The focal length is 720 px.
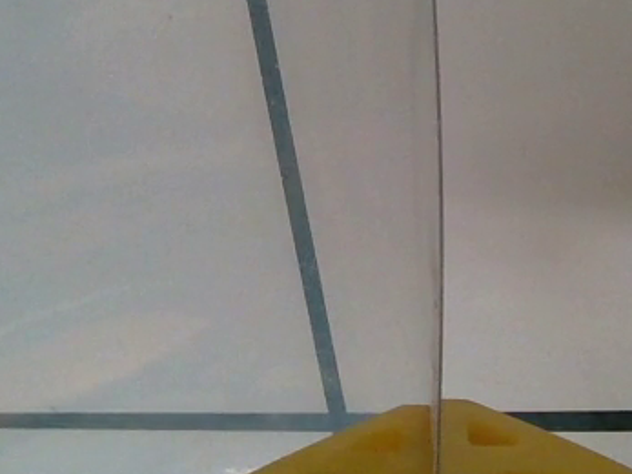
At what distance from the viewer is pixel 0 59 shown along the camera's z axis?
15.6 centimetres

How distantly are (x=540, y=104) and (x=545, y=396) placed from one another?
0.171ft

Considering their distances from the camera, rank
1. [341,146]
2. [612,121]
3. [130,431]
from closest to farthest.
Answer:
[612,121] < [341,146] < [130,431]

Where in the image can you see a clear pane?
(428, 97)

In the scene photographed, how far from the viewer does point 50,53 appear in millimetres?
151

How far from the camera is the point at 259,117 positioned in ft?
0.442

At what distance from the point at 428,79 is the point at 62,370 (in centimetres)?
10.8

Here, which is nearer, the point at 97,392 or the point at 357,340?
the point at 357,340

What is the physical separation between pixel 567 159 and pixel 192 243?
2.96 inches

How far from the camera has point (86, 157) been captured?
0.504ft

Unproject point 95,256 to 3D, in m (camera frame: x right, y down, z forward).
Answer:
(-0.046, 0.004, 0.160)

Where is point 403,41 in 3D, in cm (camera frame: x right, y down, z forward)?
(1.5, -3.3, 11.9)

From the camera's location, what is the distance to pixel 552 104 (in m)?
0.112

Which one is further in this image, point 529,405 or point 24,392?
point 24,392

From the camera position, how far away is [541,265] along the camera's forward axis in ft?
0.395

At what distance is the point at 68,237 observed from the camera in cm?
16.1

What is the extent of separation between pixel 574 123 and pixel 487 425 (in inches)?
2.14

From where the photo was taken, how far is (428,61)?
4.67 inches
